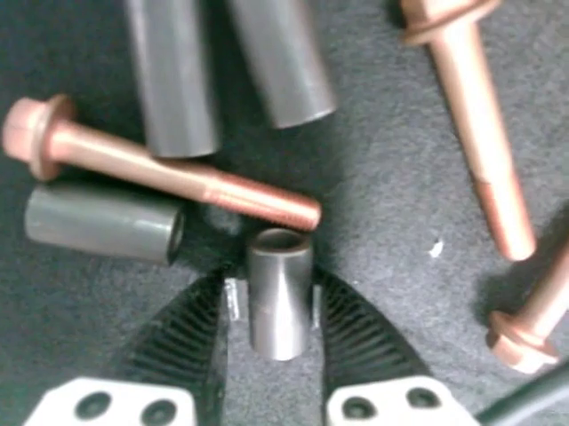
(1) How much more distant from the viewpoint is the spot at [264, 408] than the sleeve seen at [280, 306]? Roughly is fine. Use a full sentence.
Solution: The camera's distance to the spot at [264, 408] is greater than its distance to the sleeve seen at [280, 306] by 44 millimeters.
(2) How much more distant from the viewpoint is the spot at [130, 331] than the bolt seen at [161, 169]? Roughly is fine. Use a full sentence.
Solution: The camera's distance to the spot at [130, 331] is greater than its distance to the bolt seen at [161, 169] by 31 millimeters.
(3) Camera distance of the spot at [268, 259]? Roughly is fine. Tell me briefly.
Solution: The spot at [268, 259] sits 114 millimeters from the camera.
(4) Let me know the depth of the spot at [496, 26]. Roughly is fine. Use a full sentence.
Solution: As far as I can tell, the spot at [496, 26] is 115 millimeters from the camera.
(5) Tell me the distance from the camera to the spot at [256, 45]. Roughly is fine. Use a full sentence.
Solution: The z-distance from the camera to the spot at [256, 45] is 104 millimeters.
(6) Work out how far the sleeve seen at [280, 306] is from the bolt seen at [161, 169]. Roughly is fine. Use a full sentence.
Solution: The segment joining the sleeve seen at [280, 306] and the bolt seen at [161, 169] has a length of 53 millimeters.
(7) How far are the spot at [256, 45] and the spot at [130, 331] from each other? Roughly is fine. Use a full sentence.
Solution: The 3D distance between the spot at [256, 45] and the spot at [130, 331] comes to 111 millimeters.
